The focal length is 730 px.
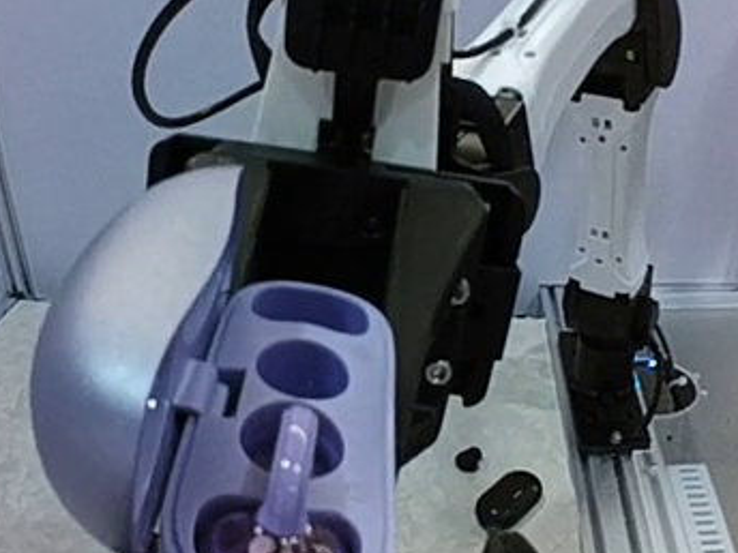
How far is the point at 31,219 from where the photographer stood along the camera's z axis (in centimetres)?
96.0

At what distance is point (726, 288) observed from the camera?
2.914 feet

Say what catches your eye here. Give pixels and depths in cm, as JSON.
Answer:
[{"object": "case", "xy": [292, 440], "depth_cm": 8.4}]

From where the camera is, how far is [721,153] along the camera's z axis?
80.8cm

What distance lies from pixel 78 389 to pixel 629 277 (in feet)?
1.968

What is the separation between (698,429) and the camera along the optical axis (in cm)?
66.3

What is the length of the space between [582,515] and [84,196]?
0.729 m

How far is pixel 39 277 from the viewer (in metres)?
1.006

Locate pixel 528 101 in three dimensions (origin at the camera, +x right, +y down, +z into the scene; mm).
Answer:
(75, -81, 330)

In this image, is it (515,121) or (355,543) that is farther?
(515,121)

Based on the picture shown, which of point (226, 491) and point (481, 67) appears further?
point (481, 67)

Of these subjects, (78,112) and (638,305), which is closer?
(638,305)

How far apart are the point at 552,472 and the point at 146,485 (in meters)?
0.608

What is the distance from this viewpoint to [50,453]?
0.077 meters

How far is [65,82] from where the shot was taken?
2.806 feet

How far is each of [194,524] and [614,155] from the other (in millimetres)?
524

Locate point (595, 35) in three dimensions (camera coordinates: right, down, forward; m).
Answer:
(0.135, -0.139, 0.400)

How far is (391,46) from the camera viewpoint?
0.160 meters
